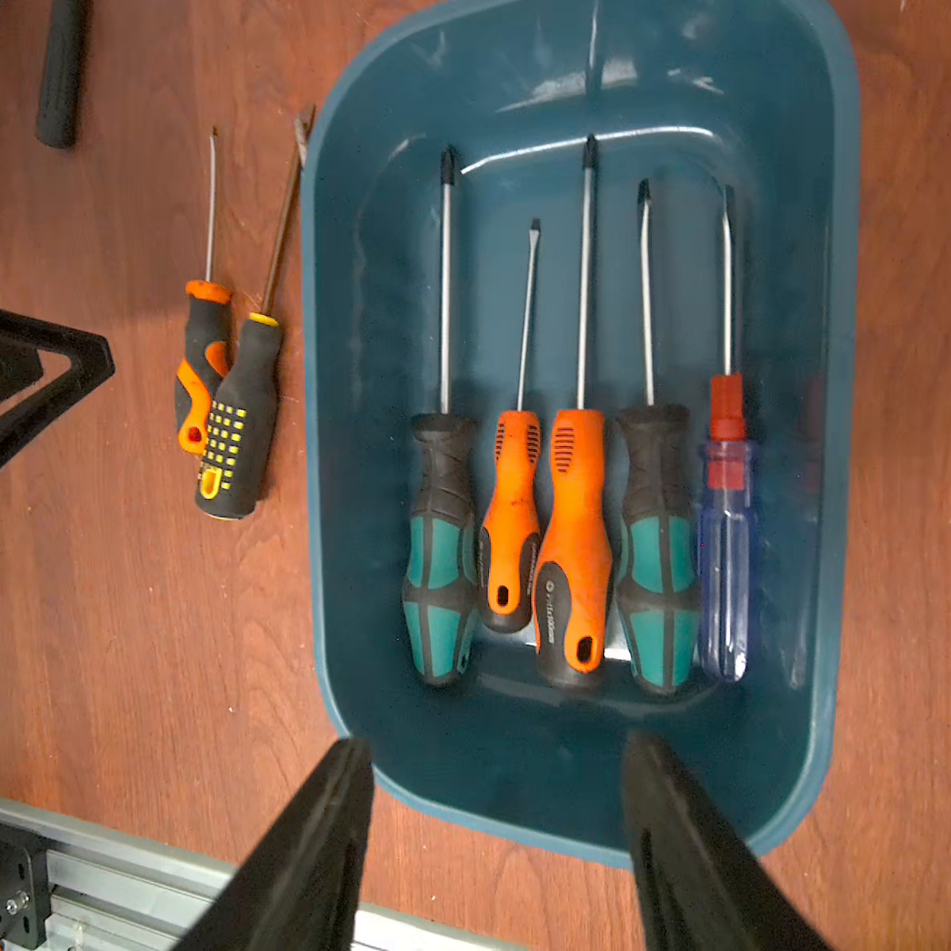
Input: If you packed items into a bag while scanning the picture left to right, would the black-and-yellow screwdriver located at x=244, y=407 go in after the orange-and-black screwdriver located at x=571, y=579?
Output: No
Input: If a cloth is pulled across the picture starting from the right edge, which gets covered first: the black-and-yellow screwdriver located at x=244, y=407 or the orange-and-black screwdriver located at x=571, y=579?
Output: The orange-and-black screwdriver
